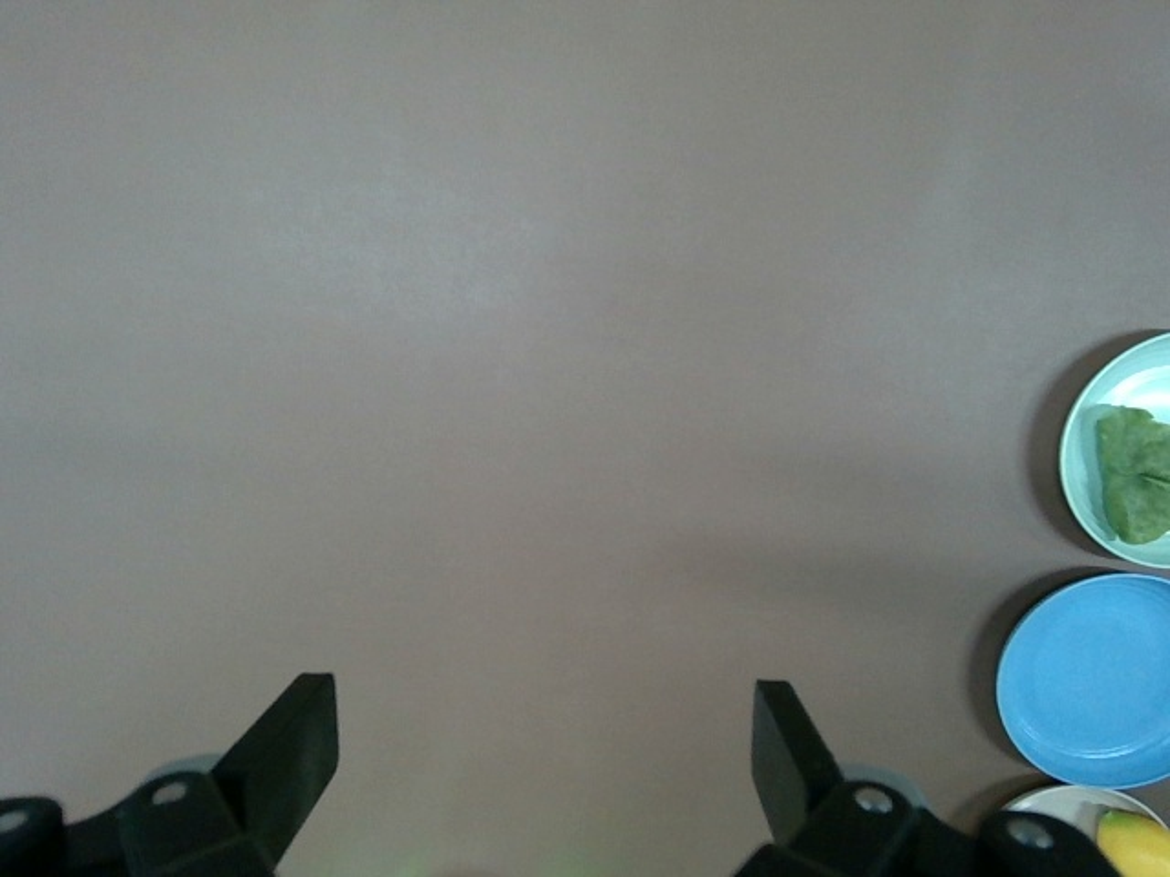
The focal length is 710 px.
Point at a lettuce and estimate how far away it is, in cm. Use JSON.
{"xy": [1138, 472], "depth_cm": 57.9}
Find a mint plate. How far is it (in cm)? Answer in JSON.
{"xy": [1079, 505], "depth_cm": 58.8}
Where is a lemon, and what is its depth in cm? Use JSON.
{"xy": [1138, 845], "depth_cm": 61.5}
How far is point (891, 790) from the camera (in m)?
0.107
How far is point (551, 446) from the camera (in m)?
0.622
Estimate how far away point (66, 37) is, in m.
0.592
